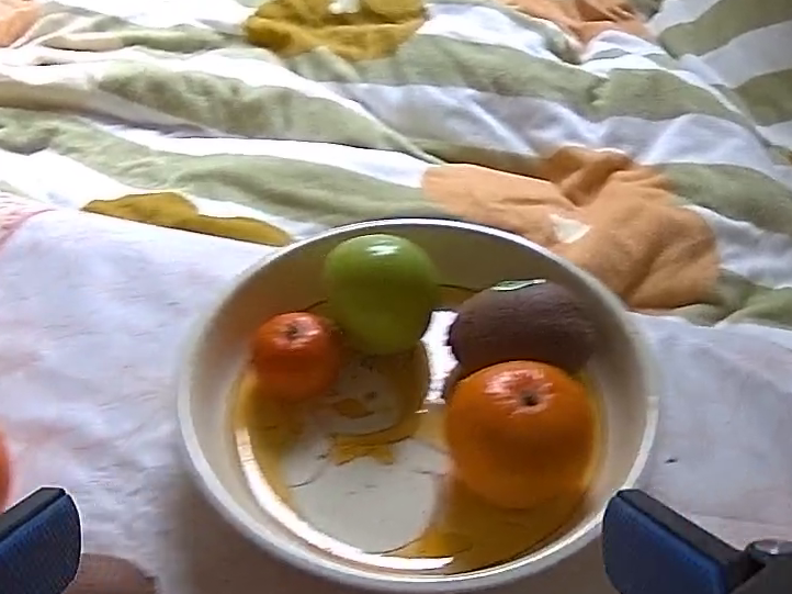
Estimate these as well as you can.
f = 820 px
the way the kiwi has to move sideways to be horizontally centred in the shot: left.
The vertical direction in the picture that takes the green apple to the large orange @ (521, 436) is down.
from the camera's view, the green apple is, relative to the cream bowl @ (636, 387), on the left.
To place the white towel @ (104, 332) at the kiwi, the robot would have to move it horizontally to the right in the image.
